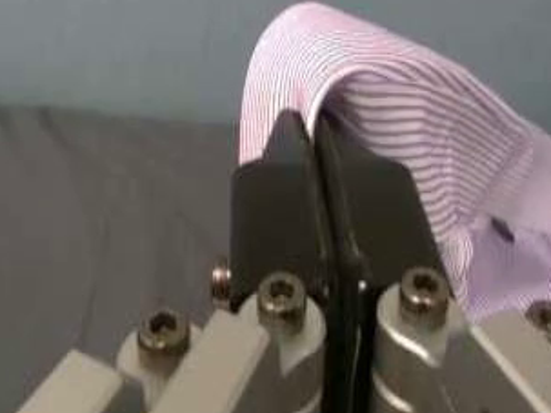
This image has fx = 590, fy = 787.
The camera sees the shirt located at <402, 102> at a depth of 15 cm.
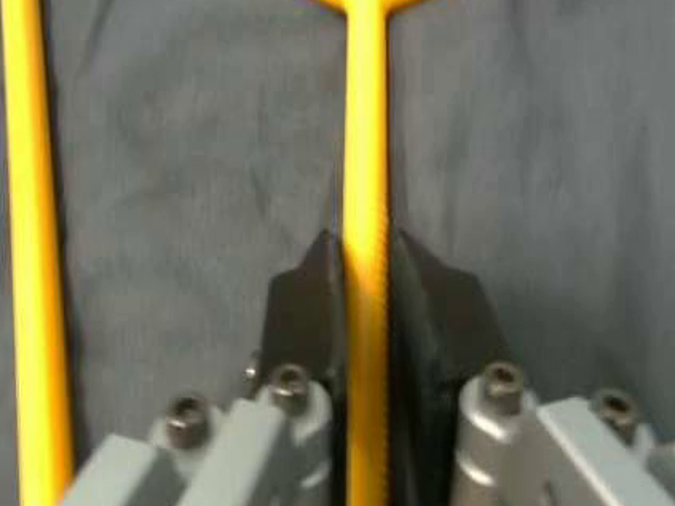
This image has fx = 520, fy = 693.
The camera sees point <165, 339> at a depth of 13 cm.
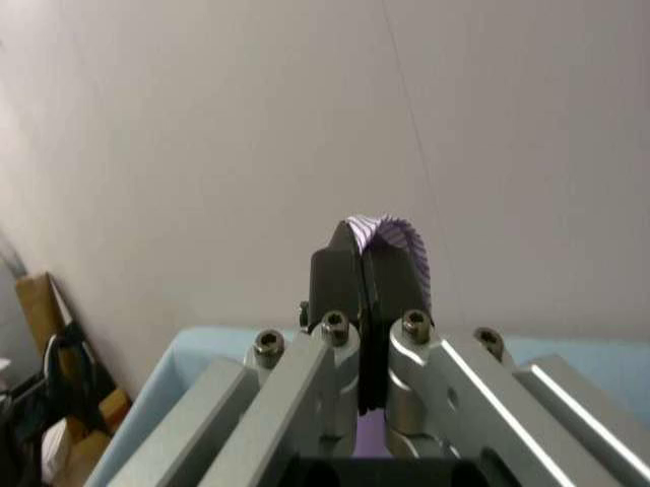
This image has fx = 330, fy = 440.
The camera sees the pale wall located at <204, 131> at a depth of 92 cm.
